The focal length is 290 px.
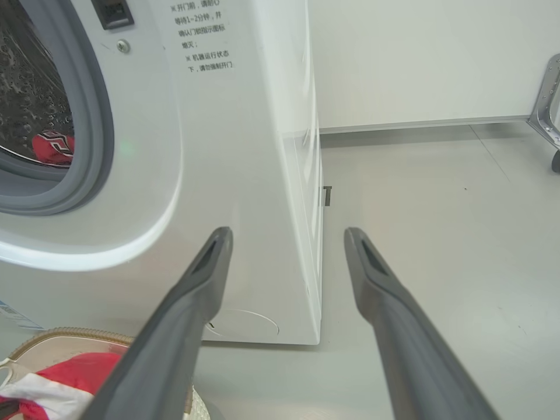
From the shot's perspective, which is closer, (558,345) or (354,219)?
(558,345)

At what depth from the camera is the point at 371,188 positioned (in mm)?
742

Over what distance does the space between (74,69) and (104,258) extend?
0.215m

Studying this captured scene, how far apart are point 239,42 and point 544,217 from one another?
0.715 meters

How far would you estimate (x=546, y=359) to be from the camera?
0.387 m

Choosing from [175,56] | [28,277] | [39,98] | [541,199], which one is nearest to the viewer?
[175,56]

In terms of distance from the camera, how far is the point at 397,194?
710 millimetres

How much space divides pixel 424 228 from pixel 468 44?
431 mm

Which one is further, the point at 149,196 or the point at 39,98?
the point at 39,98

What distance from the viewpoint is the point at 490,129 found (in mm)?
873

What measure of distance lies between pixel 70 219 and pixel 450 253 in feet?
2.029

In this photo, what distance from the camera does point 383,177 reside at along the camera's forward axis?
2.516 ft

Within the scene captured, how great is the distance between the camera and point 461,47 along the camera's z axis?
671 millimetres

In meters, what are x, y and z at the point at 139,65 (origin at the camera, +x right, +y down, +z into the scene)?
(-0.098, -0.101, 0.205)

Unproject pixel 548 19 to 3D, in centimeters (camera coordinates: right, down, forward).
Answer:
(56.7, -40.4, 61.1)

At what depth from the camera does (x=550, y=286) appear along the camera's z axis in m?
0.472

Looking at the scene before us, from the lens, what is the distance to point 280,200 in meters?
0.252

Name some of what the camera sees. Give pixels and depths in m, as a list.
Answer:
- grey rubber gasket [94,145]: 0.248 m
- white panel [428,58]: 0.694 m
